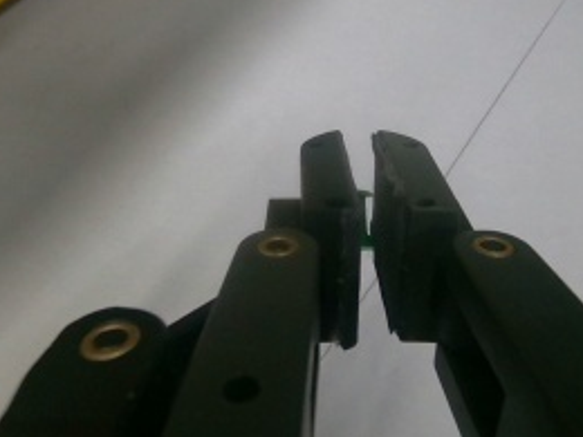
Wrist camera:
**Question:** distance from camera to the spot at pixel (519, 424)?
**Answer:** about 5.6 cm

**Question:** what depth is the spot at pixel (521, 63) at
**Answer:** about 18.9 cm

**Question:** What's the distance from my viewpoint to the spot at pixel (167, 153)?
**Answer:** about 16.7 cm

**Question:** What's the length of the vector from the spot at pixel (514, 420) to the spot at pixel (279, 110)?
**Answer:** about 13.7 cm

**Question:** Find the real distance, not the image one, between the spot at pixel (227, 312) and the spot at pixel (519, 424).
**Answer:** about 3.9 cm

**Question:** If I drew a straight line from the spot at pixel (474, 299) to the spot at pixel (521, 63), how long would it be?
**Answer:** about 15.6 cm

